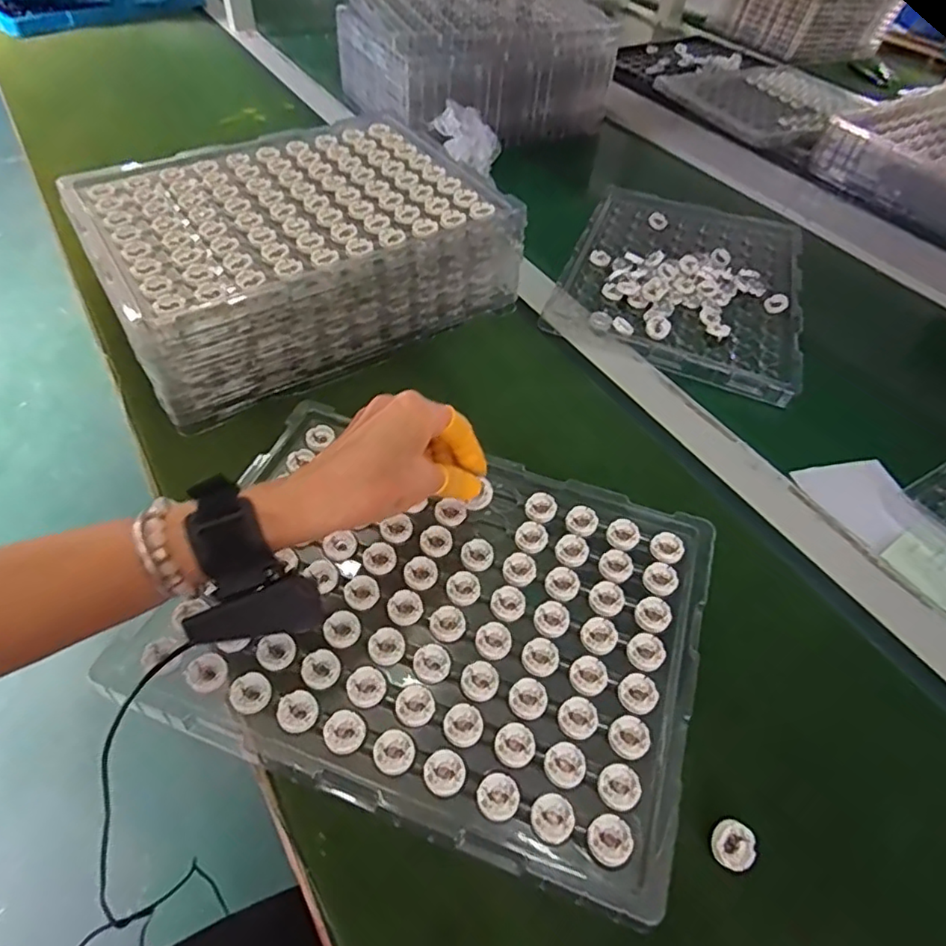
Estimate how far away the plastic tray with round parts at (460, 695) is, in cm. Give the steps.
Opposite edges: (145, 686), (666, 907)
Real size ≈ 37.9 cm
Apparent size = √((666 - 145)² + (907 - 686)²) = 566 px
Focal length ≈ 600 px
Depth = focal length · real size / apparent size = 600 · 37.9 / 566 = 40.2 cm
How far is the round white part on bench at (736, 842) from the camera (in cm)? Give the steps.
Opposite edges: (733, 818), (733, 873)
Real size ≈ 3.0 cm
Apparent size = 873 - 818 = 55 px
Depth = focal length · real size / apparent size = 600 · 3.0 / 55 = 32.7 cm
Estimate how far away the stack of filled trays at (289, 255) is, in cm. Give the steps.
Opposite edges: (133, 353), (520, 201)
Real size ≈ 40.0 cm
Apparent size = √((520 - 133)² + (353 - 201)²) = 416 px
Depth = focal length · real size / apparent size = 600 · 40.0 / 416 = 57.7 cm
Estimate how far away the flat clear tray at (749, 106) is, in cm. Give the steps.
Opposite edges: (662, 95), (868, 102)
Real size ≈ 36.7 cm
Apparent size = √((868 - 662)² + (102 - 95)²) = 206 px
Depth = focal length · real size / apparent size = 600 · 36.7 / 206 = 106.9 cm
